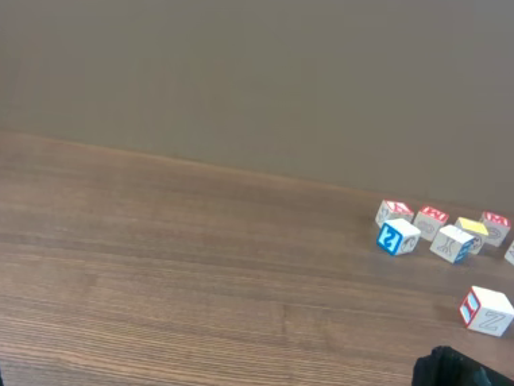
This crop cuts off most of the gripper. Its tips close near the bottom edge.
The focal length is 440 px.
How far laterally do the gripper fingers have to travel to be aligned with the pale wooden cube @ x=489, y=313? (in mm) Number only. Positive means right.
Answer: 243
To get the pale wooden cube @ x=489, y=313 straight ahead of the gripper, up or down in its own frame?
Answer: down
